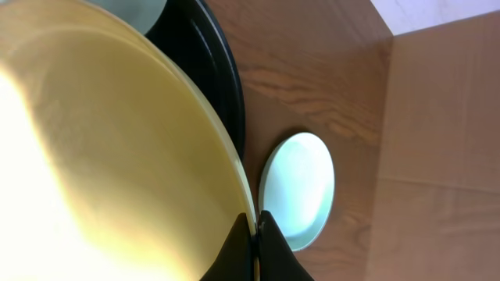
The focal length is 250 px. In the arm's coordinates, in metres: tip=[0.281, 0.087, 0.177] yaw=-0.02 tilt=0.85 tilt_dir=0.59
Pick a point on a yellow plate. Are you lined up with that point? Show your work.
Yellow plate: at (126, 196)
Where the gripper would land if it went straight down: (210, 218)
Gap right in the image: about -0.024 m
Gap up in the image: about 0.007 m
Image right, in the arm's axes = (cos(yaw), sin(yaw)) = (cos(-0.02), sin(-0.02)) = (1.000, -0.020)
Image up, in the arm's axes = (-sin(yaw), cos(yaw)) = (0.020, 1.000)
Move = gap right * image right + gap up * image up = -0.024 * (1.000, -0.020) + 0.007 * (0.020, 1.000) = (-0.024, 0.007) m
Goal = tip + move = (0.281, 0.087) + (-0.024, 0.007) = (0.257, 0.094) m
Length of the move = sqrt((-0.024)^2 + 0.007^2) = 0.025 m
Lined up (within 0.02 m)? 0.025 >= 0.02, so no
